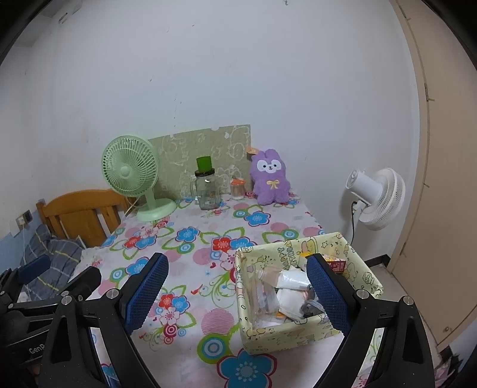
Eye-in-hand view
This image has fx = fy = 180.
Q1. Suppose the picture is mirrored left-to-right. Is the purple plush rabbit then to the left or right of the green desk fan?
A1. Left

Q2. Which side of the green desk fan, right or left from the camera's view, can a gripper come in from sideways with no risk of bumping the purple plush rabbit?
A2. Left

